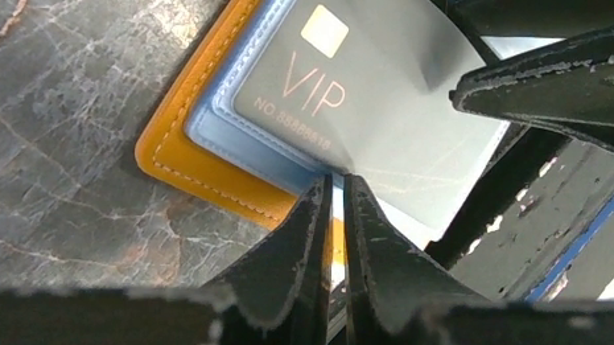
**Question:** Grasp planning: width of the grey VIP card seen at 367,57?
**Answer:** About 4.9 cm, judging by the image.

